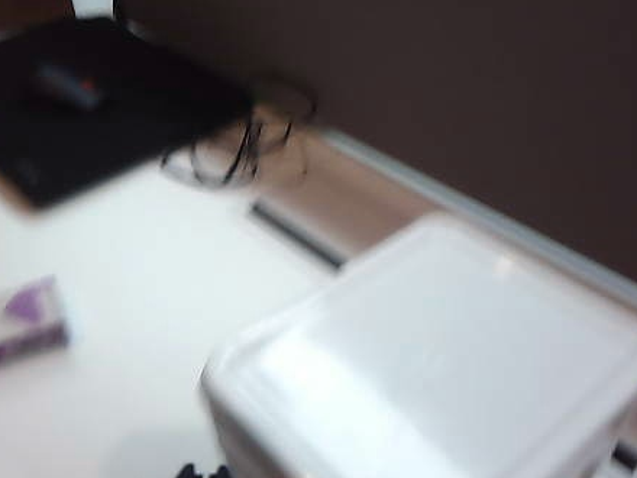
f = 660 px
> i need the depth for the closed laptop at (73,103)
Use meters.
0.711 metres
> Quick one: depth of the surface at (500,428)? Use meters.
0.269 metres
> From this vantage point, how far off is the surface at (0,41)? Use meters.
0.844 metres
